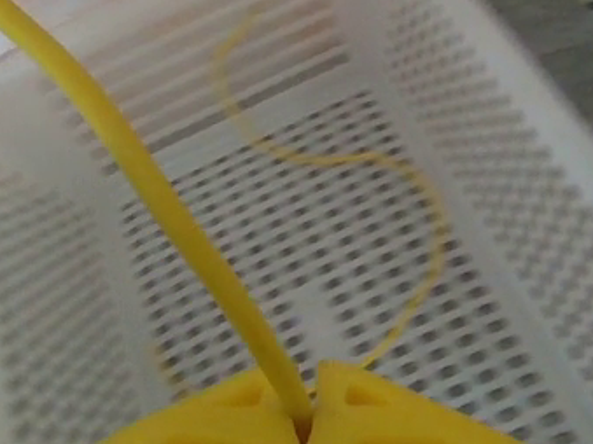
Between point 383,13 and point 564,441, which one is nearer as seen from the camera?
point 564,441

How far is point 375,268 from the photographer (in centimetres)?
36.6

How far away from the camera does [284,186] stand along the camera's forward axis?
1.316ft

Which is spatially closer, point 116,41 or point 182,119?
point 116,41

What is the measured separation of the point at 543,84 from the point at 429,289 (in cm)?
12.4

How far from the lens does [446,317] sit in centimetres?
34.6

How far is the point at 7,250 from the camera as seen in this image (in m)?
0.331

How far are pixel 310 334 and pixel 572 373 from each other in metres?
0.127

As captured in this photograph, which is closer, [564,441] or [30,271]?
[564,441]

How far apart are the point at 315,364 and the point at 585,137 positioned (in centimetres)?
17.3

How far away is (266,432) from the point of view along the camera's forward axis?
75 millimetres

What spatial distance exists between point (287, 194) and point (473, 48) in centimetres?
14.2

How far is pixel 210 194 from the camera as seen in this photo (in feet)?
1.354

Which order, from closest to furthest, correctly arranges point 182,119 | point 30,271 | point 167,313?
point 30,271 < point 167,313 < point 182,119

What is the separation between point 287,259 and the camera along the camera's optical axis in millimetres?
381

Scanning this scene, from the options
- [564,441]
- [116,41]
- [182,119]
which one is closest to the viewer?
[564,441]

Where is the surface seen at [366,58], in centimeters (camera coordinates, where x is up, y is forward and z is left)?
(10.0, 41.1, -4.3)

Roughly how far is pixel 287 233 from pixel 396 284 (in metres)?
0.069

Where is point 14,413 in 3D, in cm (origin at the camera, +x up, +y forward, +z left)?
(-7.5, 28.3, 11.2)

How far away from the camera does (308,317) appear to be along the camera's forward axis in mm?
364

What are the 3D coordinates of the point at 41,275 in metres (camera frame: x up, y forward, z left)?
(-0.026, 0.344, 0.126)

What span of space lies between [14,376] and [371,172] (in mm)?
208

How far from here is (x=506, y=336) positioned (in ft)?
1.102
